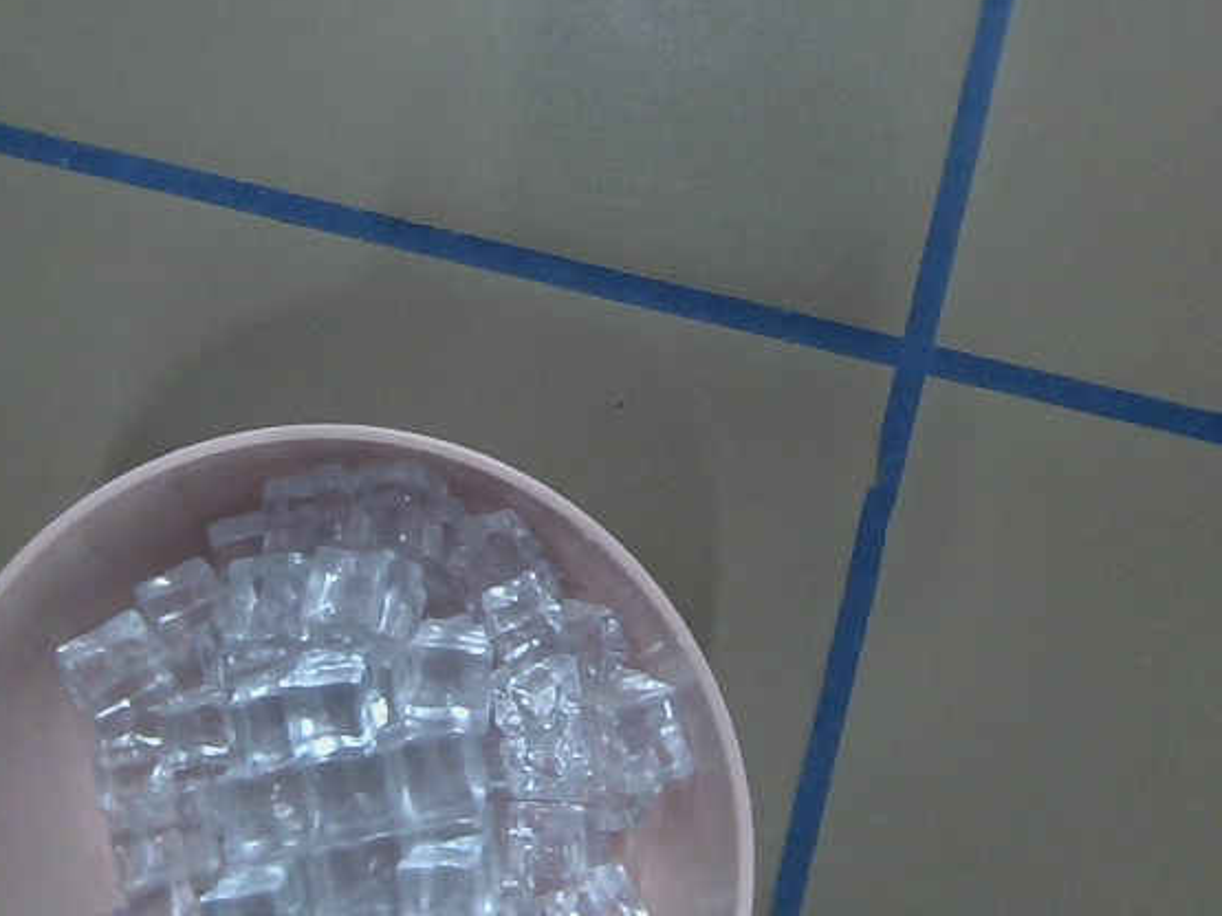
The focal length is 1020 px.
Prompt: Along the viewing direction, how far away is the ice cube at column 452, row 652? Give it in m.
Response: 0.276 m.

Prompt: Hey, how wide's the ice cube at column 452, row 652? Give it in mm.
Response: 23 mm.

